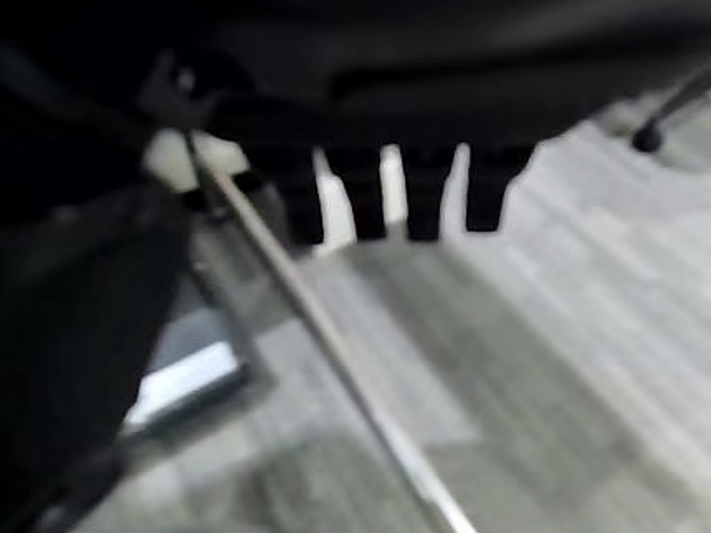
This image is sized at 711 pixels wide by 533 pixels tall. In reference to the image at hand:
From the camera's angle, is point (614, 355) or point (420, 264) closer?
point (614, 355)

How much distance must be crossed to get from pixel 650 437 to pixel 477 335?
256mm

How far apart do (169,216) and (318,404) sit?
0.61m

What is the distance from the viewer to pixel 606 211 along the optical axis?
847 millimetres

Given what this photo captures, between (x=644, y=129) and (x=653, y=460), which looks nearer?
(x=653, y=460)

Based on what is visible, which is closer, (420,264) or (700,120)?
(420,264)

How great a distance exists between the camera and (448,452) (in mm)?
623

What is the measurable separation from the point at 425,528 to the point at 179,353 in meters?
0.34

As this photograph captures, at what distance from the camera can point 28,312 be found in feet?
0.23

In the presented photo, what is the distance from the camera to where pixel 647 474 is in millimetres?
587

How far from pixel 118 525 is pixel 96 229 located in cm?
62.5

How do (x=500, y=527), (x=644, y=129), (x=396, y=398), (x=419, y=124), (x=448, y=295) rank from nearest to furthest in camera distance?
(x=419, y=124)
(x=500, y=527)
(x=396, y=398)
(x=448, y=295)
(x=644, y=129)

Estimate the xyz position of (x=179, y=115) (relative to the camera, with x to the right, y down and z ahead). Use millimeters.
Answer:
(-22, -19, 66)

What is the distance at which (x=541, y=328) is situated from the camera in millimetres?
719

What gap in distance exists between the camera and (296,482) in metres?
0.60

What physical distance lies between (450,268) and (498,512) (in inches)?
14.08

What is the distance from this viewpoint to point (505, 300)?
2.476ft

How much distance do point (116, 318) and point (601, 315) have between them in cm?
76.7

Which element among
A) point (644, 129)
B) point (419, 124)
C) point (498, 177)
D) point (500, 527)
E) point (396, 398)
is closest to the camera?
point (419, 124)

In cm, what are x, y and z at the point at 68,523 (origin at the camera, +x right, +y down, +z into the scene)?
(-6.4, 5.8, 12.5)

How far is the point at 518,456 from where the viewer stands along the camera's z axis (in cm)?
61.3

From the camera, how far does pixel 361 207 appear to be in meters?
0.12

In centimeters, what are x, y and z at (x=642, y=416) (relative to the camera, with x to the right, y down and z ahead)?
(37.9, 19.7, 62.9)
